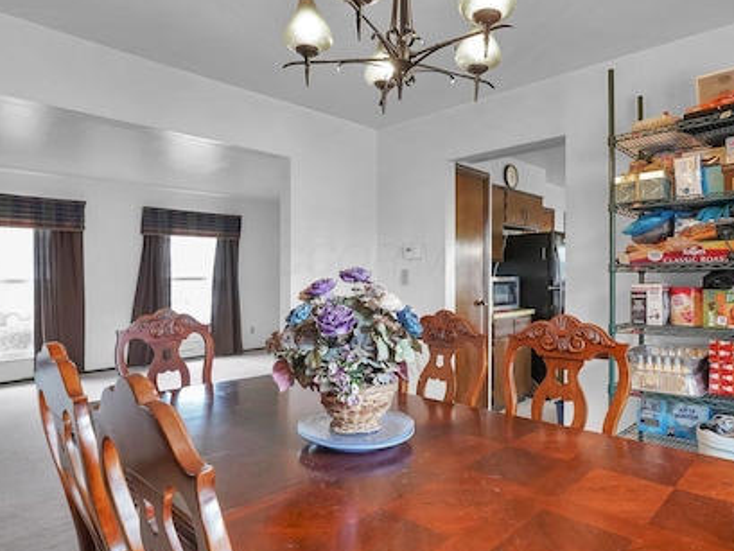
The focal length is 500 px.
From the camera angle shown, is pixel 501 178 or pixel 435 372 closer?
pixel 435 372

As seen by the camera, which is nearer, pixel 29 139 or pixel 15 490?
pixel 15 490

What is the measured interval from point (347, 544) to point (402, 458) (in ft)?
1.39

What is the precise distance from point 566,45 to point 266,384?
2261 mm

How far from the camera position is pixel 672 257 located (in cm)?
220

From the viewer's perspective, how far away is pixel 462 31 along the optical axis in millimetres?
2421

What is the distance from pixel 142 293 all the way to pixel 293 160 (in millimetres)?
4251

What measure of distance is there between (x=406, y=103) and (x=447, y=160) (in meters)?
0.50

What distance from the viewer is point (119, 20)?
2.40 metres

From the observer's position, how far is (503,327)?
444 cm

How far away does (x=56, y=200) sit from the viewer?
20.0 ft

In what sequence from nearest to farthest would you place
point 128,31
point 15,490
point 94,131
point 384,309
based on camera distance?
point 384,309 → point 128,31 → point 15,490 → point 94,131

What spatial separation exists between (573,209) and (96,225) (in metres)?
5.88

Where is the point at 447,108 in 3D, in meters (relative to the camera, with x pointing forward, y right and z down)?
(3.55, 0.59, -1.20)

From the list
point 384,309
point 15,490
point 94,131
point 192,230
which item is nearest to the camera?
point 384,309

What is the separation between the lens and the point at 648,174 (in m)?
2.29

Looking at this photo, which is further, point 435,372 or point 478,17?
point 435,372

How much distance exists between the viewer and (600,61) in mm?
2707

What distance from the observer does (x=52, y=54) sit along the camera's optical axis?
2509mm

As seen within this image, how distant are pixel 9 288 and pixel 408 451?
628cm

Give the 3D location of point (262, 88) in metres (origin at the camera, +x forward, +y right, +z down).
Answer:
(3.23, -0.66, -1.21)

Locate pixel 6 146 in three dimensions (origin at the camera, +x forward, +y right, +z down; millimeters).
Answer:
(4643, -3248, -1175)

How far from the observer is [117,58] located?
107 inches
